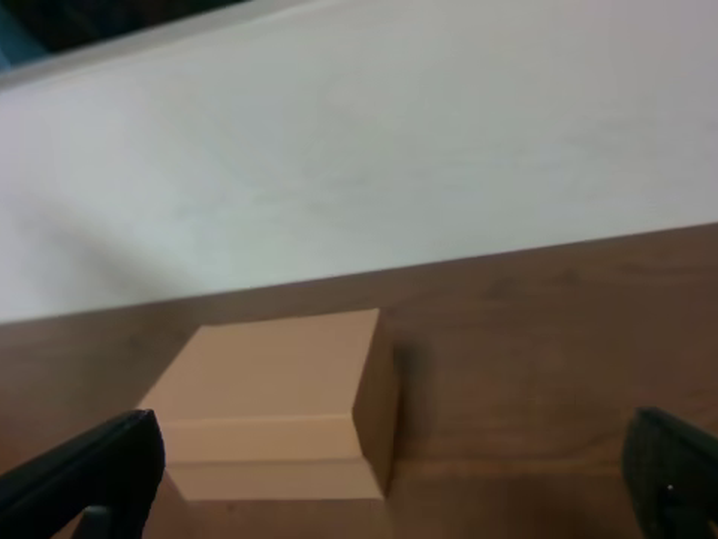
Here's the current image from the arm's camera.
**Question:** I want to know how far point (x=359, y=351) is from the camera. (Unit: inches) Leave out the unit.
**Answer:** 16.1

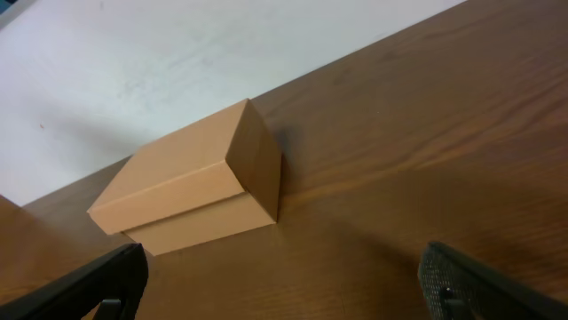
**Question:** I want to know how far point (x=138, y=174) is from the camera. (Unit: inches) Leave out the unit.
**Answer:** 13.4

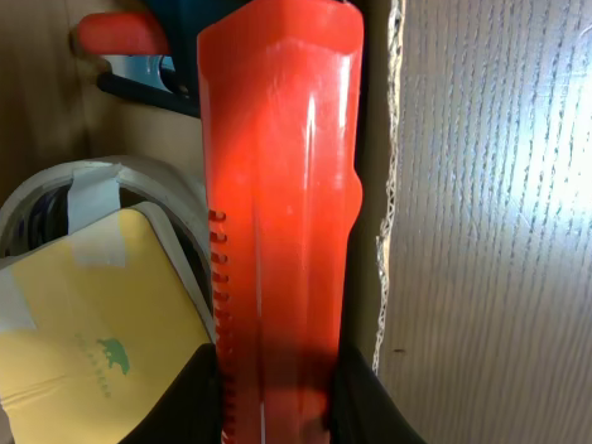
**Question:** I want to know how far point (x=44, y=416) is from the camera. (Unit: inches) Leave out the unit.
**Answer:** 5.0

